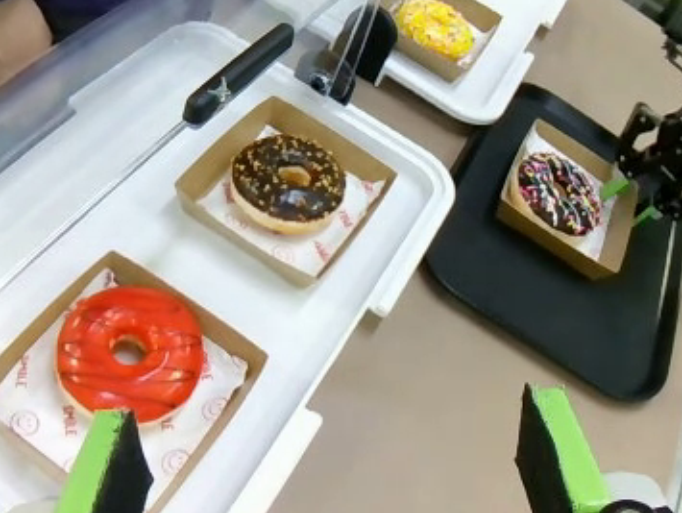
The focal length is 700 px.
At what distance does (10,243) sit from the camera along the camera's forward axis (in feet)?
0.959

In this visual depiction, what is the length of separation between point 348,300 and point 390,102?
0.251 metres

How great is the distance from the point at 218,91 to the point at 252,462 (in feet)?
0.769

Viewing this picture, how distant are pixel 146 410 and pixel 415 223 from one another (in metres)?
0.276

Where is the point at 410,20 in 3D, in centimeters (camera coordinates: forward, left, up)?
(72.7, -7.8, 25.6)

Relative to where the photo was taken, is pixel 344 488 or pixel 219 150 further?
pixel 219 150

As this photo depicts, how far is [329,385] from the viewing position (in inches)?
19.22

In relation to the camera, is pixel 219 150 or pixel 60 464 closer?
pixel 60 464

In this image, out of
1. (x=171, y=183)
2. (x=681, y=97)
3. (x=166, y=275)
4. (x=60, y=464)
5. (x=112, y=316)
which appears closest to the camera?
(x=60, y=464)

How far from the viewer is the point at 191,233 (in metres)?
0.513

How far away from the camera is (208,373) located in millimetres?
451

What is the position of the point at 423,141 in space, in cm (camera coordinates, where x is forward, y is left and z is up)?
(66.9, -8.1, 11.1)

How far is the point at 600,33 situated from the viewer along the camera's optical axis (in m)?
0.935

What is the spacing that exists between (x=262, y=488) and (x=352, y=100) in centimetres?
39.7

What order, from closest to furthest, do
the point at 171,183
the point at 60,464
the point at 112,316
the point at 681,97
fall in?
the point at 60,464, the point at 112,316, the point at 171,183, the point at 681,97

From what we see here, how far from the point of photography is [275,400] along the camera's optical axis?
0.458 m

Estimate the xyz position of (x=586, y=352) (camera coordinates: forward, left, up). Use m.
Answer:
(0.583, -0.216, -0.086)

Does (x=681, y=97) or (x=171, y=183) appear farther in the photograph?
(x=681, y=97)

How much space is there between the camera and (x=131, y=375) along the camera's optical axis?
16.10 inches

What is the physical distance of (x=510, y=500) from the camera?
479mm

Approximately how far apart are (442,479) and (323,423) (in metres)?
0.094

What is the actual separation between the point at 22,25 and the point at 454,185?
414 millimetres

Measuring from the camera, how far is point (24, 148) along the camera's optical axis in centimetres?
32.6
